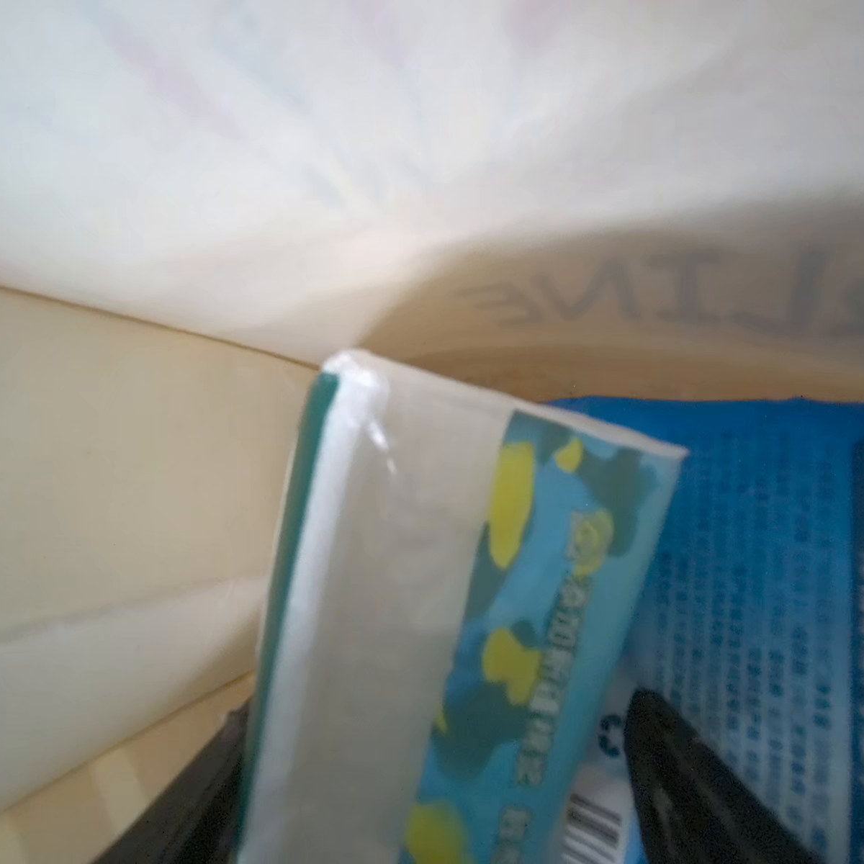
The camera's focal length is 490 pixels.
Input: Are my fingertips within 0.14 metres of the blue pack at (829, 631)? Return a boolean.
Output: true
